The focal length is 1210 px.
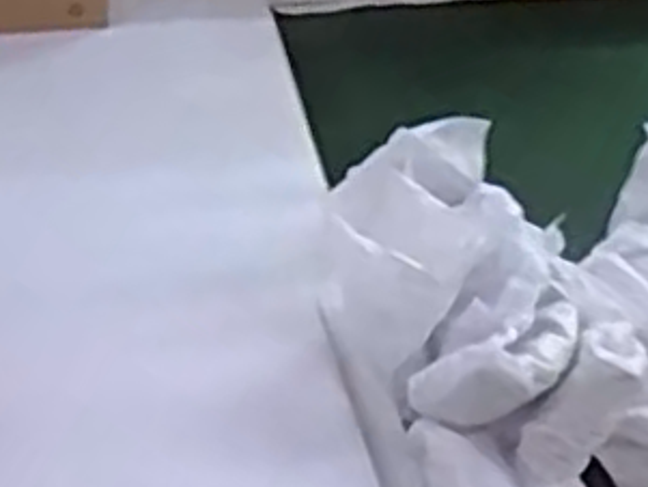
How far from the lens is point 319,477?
0.733m

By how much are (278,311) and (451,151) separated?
16.8 cm

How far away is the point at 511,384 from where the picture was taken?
68.4cm

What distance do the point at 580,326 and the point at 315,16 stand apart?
56.8 cm

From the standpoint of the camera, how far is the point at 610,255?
82.3 cm

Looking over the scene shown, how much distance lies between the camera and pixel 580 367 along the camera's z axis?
70.1cm

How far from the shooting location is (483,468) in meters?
0.719

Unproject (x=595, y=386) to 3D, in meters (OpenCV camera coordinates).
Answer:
(0.142, 0.076, 0.702)

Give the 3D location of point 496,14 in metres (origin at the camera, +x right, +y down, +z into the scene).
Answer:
(0.164, -0.227, 1.240)

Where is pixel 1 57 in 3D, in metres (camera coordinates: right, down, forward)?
(-0.291, -0.168, 1.062)

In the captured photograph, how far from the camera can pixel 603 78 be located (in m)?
1.265

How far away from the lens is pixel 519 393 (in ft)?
2.264

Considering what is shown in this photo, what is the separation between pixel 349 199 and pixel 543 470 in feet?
0.633

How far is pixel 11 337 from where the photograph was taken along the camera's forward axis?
78.5 centimetres

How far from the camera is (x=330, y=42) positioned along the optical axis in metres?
1.203
